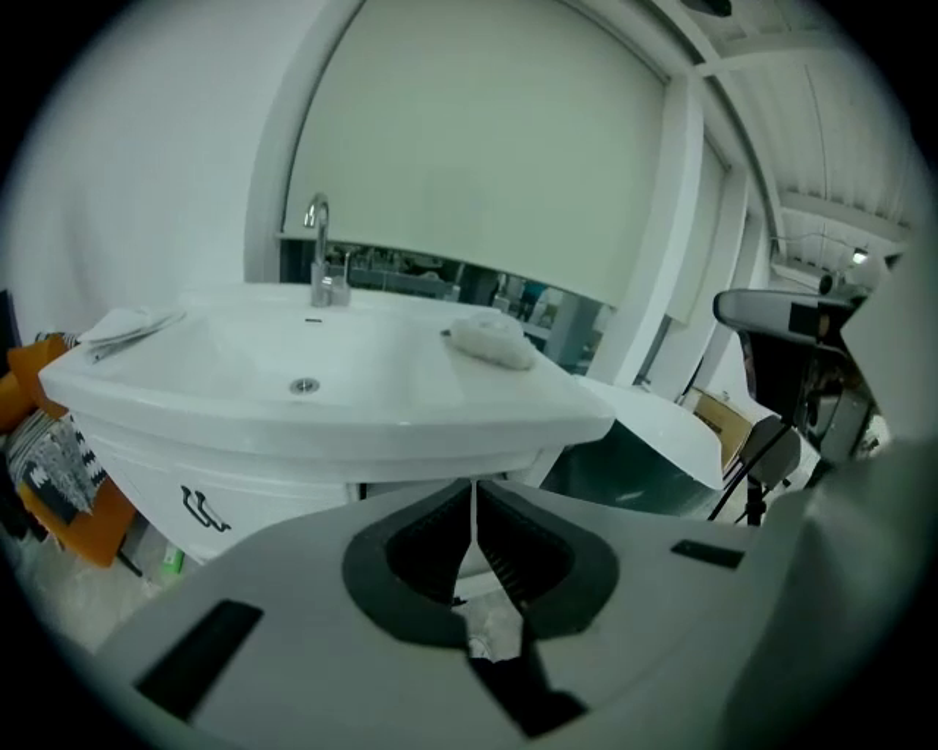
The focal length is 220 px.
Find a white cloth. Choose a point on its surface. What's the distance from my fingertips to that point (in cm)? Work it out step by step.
Where the fingertips would meet: pixel (486, 472), depth ≈ 11.0 cm
White cloth: pixel (491, 339), depth ≈ 41.3 cm
Ahead = object depth - fingertip depth = 41.3 - 11.0 = 30.3 cm
Right of the fingertips ≈ 3.1 cm
Down from the fingertips ≈ -11.4 cm
Distance = sqrt(ahead^2 + right^2 + down^2) = sqrt(30.3^2 + 3.1^2 + (-11.4)^2) = 32.5 cm
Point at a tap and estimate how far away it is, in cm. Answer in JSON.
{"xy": [317, 242], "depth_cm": 39.9}
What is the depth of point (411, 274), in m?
1.265
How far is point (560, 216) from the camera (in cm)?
75.1
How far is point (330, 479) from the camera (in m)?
0.240
